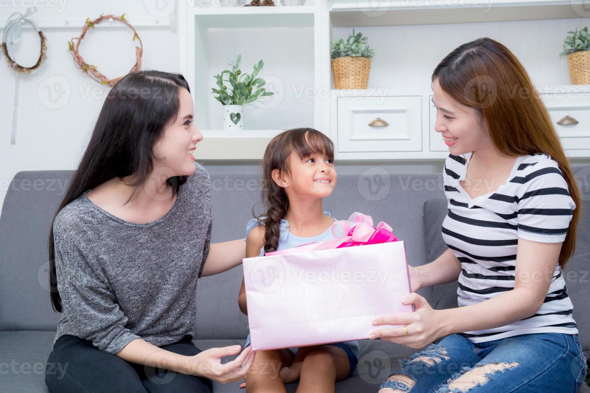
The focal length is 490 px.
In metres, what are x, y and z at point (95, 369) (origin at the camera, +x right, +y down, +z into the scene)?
(-0.43, 0.38, 1.08)

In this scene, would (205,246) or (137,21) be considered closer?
(205,246)

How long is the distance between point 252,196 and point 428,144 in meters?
0.76

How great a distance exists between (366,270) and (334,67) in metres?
1.26

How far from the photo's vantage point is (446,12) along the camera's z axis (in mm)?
2105

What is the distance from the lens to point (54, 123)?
2.48 m

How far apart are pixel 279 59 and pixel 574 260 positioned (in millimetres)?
1538

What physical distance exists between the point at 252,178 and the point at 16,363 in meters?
0.90

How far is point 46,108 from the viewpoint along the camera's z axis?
8.14ft

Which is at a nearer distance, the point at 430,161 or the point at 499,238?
the point at 499,238

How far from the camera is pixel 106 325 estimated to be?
1.13 metres

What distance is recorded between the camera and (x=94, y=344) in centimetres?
115

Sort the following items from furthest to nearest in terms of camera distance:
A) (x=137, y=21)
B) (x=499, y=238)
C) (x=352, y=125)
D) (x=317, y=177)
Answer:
(x=137, y=21)
(x=352, y=125)
(x=317, y=177)
(x=499, y=238)

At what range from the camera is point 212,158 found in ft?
6.76

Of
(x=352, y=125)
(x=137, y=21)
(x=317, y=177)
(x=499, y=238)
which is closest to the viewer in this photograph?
(x=499, y=238)

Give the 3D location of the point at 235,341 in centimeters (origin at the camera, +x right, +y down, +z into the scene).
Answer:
(-19, 46, 158)

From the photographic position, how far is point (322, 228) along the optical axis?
1.43m

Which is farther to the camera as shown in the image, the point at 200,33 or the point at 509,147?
the point at 200,33

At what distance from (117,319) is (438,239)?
0.99 metres

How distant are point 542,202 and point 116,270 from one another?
970 mm

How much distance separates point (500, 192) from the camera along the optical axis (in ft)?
3.67

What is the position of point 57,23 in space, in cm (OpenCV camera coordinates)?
(-115, -84, 241)

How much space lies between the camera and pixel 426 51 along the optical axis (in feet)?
7.57
